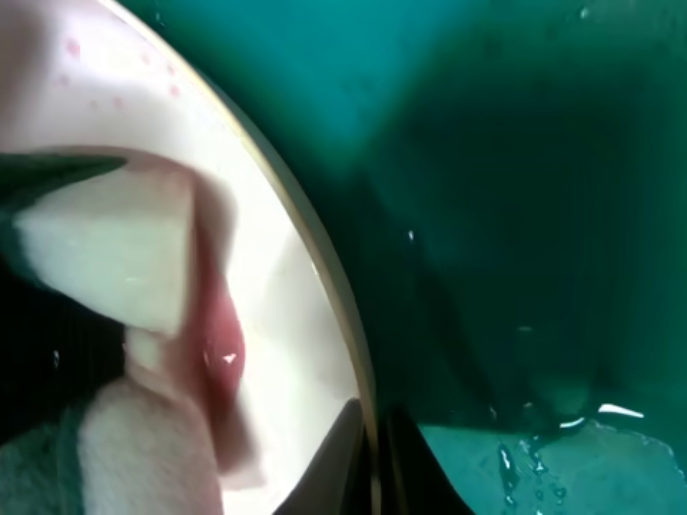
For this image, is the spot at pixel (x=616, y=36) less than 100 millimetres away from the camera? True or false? True
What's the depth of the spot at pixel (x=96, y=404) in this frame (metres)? Depth: 0.098 metres.
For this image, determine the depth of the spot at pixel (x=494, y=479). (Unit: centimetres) It's about 9.6 centimetres away.
